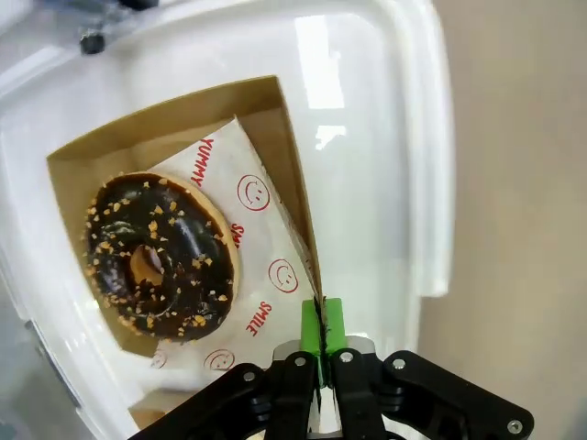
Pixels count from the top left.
What's the z-distance of the brown cardboard tray at (x=285, y=120) from the camera? Answer in mm. Roughly is fine. Format: JSON
=> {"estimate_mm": 154}
How far does the camera sit from the spot at (x=317, y=329)? Answer in mm. Roughly is fine. Format: JSON
=> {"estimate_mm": 124}
How far back from the lens is the spot at (x=255, y=400)? Answer in mm. Roughly is fine. Format: JSON
=> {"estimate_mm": 92}
Tell me how far it is between the brown cardboard tray at (x=285, y=120) and the chocolate donut at (x=160, y=252). Answer in mm. Roughly is fine. Format: JSON
=> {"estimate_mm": 90}
Distance from the spot at (x=77, y=69) to the spot at (x=317, y=329)? Answer in mm. Roughly is fine. Format: JSON
=> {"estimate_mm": 186}
Depth reading at the chocolate donut at (x=160, y=252)? Answer in mm. Roughly is fine. Format: JSON
=> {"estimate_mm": 160}
How far is the spot at (x=470, y=68) from where the picture was taken? Answer in mm. Roughly is fine. Format: JSON
=> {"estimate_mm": 162}
The spot at (x=255, y=400) to the spot at (x=393, y=78), how far? Answer in mm. Roughly is fine. Format: JSON
=> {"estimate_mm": 158}
